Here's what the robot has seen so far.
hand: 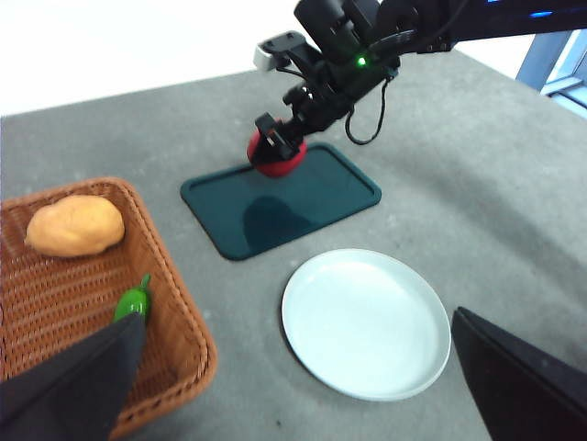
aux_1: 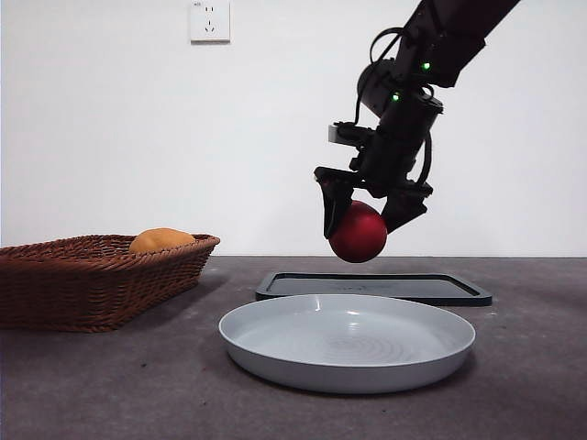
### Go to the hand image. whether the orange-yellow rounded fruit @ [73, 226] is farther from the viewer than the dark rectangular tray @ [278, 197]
no

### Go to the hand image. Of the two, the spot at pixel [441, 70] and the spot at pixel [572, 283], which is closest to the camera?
the spot at pixel [572, 283]

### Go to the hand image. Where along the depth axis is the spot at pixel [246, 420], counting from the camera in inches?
15.2 inches

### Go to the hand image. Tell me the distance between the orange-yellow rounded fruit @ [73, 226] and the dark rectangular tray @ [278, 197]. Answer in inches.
10.6 inches

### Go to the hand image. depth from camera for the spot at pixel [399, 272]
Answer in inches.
20.3 inches

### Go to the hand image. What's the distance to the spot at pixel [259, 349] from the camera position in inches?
17.1 inches

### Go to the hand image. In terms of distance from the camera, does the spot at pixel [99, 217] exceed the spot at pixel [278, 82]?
no

